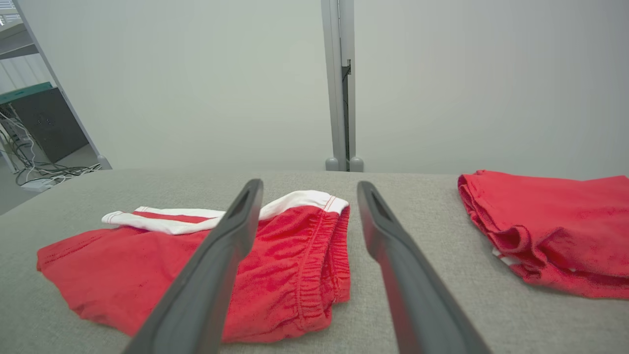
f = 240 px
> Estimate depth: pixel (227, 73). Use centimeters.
64.2 centimeters.
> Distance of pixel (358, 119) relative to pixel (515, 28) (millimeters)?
359 millimeters.
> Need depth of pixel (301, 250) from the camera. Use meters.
0.199 meters.
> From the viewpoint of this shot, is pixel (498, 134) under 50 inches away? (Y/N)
Y.
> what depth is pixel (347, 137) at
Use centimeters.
67.1 centimeters.
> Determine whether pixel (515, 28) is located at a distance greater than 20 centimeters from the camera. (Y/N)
Y.
